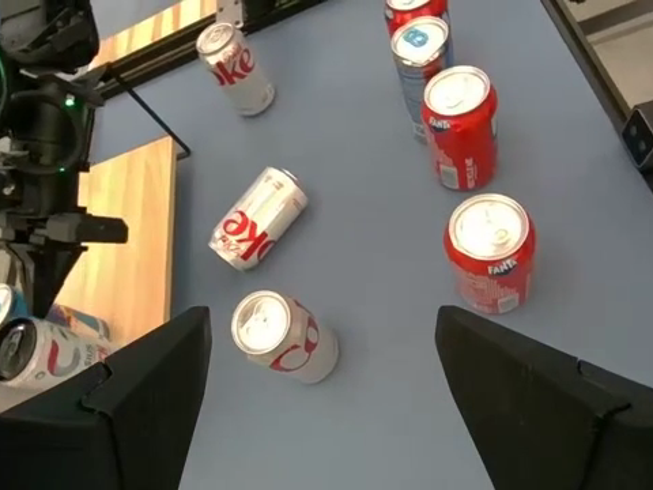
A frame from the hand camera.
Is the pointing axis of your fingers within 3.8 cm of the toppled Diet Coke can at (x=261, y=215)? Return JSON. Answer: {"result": false}
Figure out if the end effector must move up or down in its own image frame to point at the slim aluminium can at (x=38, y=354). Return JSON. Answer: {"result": "down"}
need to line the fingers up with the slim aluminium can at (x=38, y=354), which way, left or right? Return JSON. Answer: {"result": "left"}
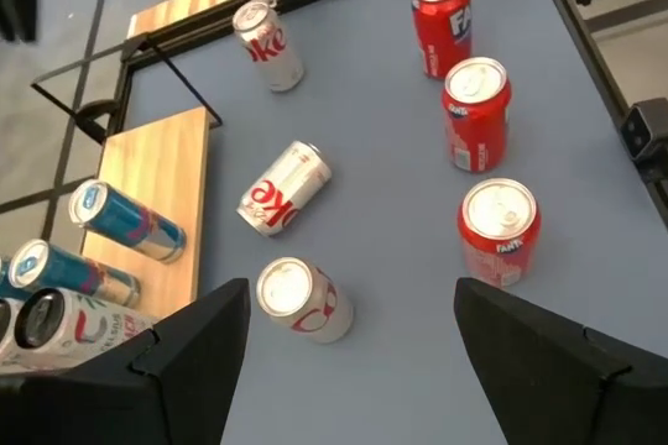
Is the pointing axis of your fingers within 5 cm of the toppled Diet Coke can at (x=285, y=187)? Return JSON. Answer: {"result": false}
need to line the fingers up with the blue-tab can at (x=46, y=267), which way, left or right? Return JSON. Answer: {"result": "left"}
